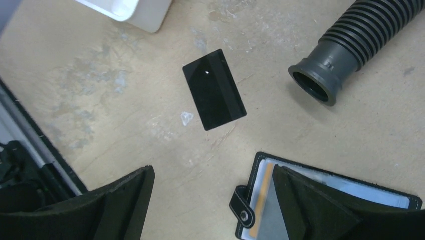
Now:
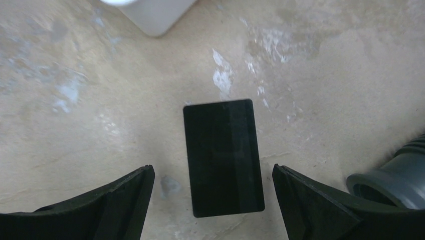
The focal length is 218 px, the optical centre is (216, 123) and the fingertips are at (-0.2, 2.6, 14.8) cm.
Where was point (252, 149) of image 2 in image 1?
[229, 79]
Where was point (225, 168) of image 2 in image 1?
[215, 96]
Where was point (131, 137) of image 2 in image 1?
[159, 95]
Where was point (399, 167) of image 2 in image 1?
[313, 52]
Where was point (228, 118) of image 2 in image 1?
[209, 65]
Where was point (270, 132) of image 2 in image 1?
[238, 65]
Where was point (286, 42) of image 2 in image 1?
[233, 4]
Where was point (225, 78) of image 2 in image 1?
[202, 42]
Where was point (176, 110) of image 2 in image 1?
[179, 71]
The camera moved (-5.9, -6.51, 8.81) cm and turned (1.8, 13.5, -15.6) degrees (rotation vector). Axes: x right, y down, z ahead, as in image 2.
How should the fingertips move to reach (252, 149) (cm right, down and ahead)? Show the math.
Same point in image 1: (229, 79)
Lens distortion: small
Without the rotation = (229, 79) rotated by (-1.8, -13.5, 15.6) degrees = (188, 84)
Disparity in y = 84 - 149 = -65 px
Pixels from centre = 84 - 123 = -39 px
Depth = (focal length × move down - pixels from centre × move ahead) / disparity = (218 × (-6.51) - (-39) × 8.81) / (-65) = (-1419.18 - (-343.59)) / (-65) = -1075.59 / (-65) = 16.5 cm
Right of the camera = (x - centre x) × depth / focal length = (252 - 216) × 16.5 / 218 = 2.7 cm
Down from the camera = (y - centre y) × depth / focal length = (149 - 123) × 16.5 / 218 = 2.0 cm
Offset = (right, down, depth) - fingertips = (2.7, 2.0, 16.5) - (-0.2, 2.6, 14.8) = (2.9, -0.6, 1.7) cm
Between the fingers? no
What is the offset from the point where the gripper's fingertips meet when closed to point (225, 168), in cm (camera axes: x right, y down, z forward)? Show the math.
Same point in image 1: (215, 96)
Lens distortion: small
Without the rotation = (215, 96) rotated by (-1.8, -13.5, 15.6) degrees = (170, 96)
Disparity in y = 96 - 168 = -72 px
Pixels from centre = 96 - 123 = -27 px
Depth = (focal length × move down - pixels from centre × move ahead) / disparity = (218 × (-6.51) - (-27) × 8.81) / (-72) = (-1419.18 - (-237.87)) / (-72) = -1181.31 / (-72) = 16.4 cm
Right of the camera = (x - centre x) × depth / focal length = (225 - 216) × 16.4 / 218 = 0.7 cm
Down from the camera = (y - centre y) × depth / focal length = (168 - 123) × 16.4 / 218 = 3.4 cm
Offset = (right, down, depth) - fingertips = (0.7, 3.4, 16.4) - (-0.2, 2.6, 14.8) = (0.9, 0.8, 1.6) cm
Between the fingers? maybe
